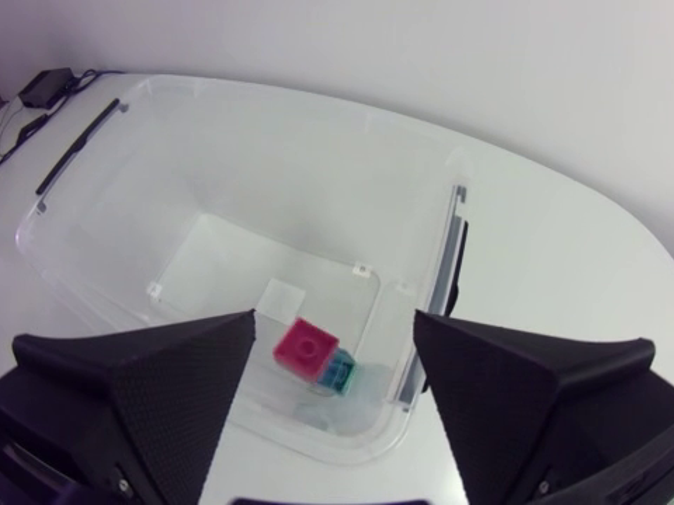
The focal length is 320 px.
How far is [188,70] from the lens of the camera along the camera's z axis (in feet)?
1.682

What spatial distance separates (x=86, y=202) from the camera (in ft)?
0.664

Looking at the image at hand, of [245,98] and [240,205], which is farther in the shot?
[240,205]

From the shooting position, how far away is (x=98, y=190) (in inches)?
8.34

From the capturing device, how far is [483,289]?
326 millimetres

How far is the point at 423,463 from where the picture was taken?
0.245 m

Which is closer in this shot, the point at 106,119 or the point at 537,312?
the point at 106,119

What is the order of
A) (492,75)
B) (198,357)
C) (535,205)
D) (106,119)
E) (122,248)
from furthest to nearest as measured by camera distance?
(535,205) > (492,75) > (122,248) > (106,119) > (198,357)

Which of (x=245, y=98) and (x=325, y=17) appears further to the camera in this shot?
(x=325, y=17)

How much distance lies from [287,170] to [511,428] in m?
0.240

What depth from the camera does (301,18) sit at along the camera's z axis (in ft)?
1.201

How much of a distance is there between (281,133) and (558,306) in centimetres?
35.6

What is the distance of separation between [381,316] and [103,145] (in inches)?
11.91

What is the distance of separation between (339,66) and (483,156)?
256mm

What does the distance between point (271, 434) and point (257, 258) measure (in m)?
0.247

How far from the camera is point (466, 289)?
32.6 centimetres

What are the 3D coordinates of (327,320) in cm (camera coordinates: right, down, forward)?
(-0.9, 6.7, 31.0)

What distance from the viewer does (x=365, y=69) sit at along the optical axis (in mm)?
416

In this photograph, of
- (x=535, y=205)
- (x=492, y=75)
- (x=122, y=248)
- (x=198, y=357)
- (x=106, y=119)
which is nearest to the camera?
(x=198, y=357)

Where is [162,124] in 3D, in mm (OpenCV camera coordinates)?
(-166, -119, 251)

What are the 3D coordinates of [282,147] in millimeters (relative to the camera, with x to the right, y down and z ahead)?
(-42, -80, 235)

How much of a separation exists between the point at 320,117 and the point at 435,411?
0.274 m

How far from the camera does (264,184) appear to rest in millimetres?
280
